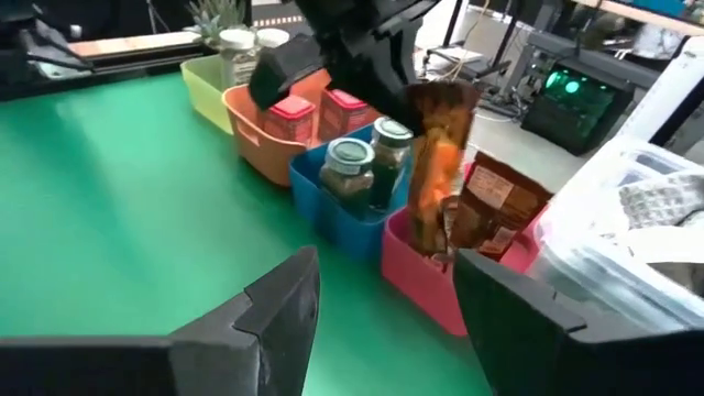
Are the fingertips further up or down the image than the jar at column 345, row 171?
In the image, the fingertips appear further down.

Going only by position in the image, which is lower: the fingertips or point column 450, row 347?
In the image, point column 450, row 347 appears lower than the fingertips.

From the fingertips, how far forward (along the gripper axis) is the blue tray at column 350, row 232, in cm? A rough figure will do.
About 22 centimetres.

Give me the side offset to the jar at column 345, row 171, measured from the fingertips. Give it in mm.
Should be 22 millimetres left.

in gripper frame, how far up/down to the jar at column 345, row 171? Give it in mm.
Go 36 millimetres down.

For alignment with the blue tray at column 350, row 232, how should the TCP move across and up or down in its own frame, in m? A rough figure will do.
Shift 0.02 metres left and 0.10 metres down.

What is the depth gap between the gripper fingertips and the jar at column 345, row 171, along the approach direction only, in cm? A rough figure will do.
Approximately 22 centimetres.

